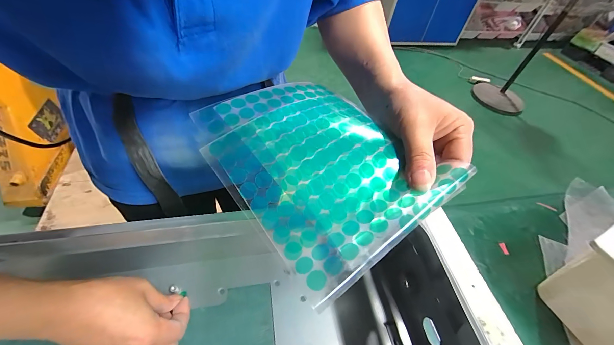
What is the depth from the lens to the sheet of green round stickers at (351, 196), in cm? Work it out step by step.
Opposite edges: (195, 110), (349, 288)
Actual size across the line of sight ≈ 18.0 cm
Size in pixels = √((349 - 195)² + (288 - 110)²) = 235 px
Focal length ≈ 260 px
Depth = focal length · actual size / size in pixels = 260 · 18.0 / 235 = 19.9 cm
